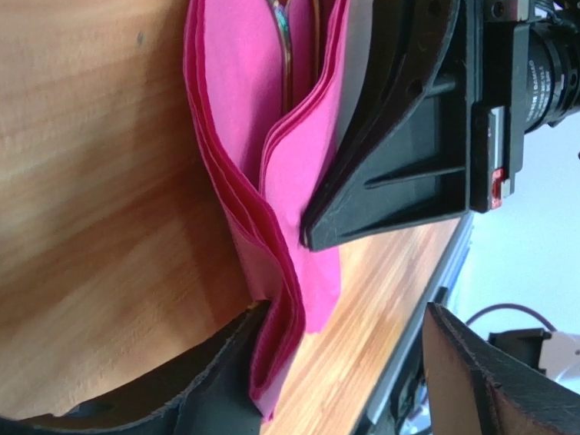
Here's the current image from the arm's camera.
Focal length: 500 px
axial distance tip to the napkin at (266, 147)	60 millimeters
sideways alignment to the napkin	29 millimeters to the left
